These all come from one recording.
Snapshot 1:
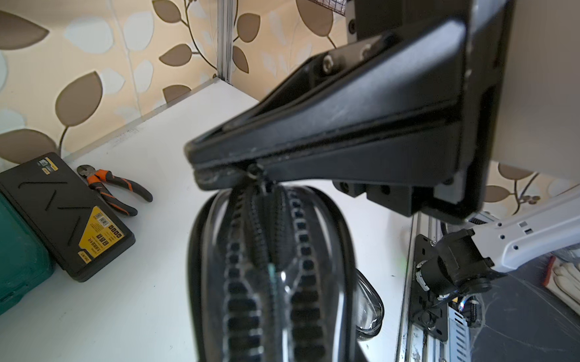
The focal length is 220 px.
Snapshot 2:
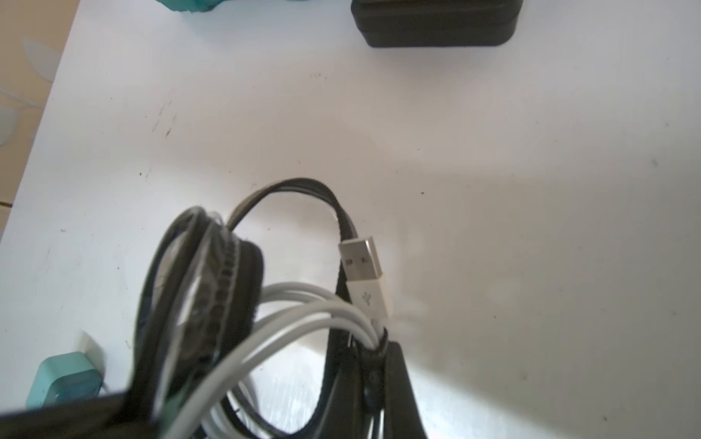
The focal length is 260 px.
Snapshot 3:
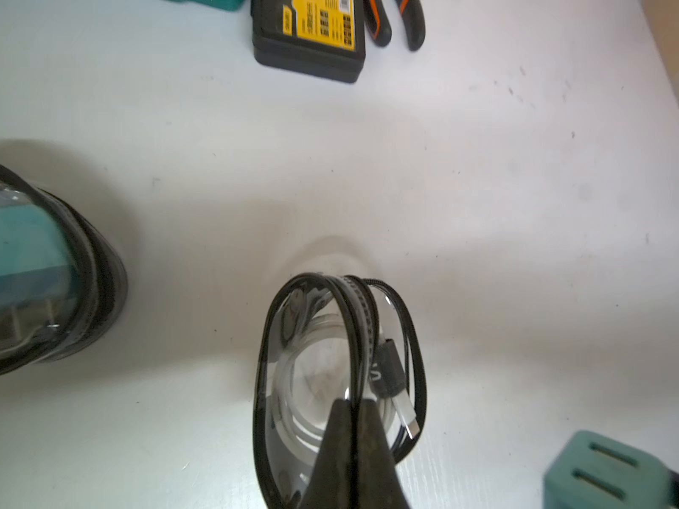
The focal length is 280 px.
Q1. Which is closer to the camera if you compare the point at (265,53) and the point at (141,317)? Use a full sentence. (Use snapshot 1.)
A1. Between the point at (265,53) and the point at (141,317), the one closer to the camera is the point at (141,317).

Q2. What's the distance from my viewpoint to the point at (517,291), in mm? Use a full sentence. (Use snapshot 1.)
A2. Judging by eye, the point at (517,291) is 520 mm from the camera.

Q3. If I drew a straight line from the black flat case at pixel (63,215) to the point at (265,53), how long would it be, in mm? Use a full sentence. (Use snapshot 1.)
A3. The vector from the black flat case at pixel (63,215) to the point at (265,53) has a length of 614 mm.

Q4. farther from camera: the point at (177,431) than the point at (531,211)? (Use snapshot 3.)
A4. no

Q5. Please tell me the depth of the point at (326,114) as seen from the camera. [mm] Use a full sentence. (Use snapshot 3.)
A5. Measured from the camera, the point at (326,114) is 238 mm away.

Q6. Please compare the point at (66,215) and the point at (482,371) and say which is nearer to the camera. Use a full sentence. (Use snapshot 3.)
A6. Of the point at (66,215) and the point at (482,371), the shallower in depth is the point at (66,215).

